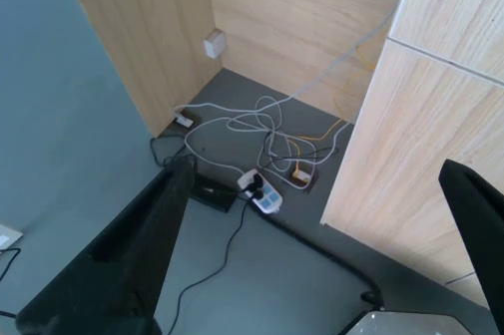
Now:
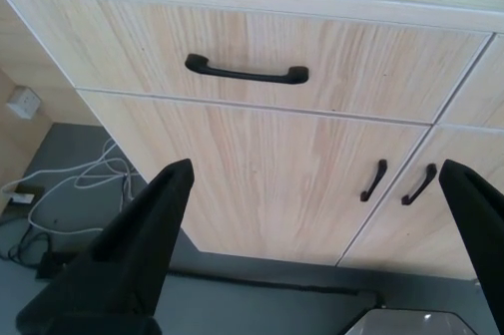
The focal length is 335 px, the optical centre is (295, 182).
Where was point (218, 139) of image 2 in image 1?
[469, 119]
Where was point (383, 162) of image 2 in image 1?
out of view
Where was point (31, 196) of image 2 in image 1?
[190, 122]
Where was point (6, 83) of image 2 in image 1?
[211, 23]
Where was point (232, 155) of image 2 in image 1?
[466, 138]
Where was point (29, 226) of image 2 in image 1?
[183, 146]
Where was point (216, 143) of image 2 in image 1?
[463, 122]
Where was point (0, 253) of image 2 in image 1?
[157, 159]
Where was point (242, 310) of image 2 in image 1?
[339, 289]
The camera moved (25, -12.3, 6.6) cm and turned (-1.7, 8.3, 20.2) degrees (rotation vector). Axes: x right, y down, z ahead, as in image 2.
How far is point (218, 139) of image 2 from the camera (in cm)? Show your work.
Match in image 1: (469, 119)
Lens distortion: small
Corrected for the turn = (469, 119) rotated by (1.7, -8.3, -20.2) degrees = (382, 67)
Shift in x = 382 − 218 = 164 px
Pixels from centre = 382 − 295 = 87 px
Depth = (focal length × move right − pixels from centre × move ahead) / shift = (335 × 25 − 87 × 6.6) / 164 = (8375 − 574.2) / 164 = 7800.8 / 164 = 47.6 cm
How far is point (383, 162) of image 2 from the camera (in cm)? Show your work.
Match in image 1: out of view, so can't triangulate
Depth by eye ≈ 48.2 cm
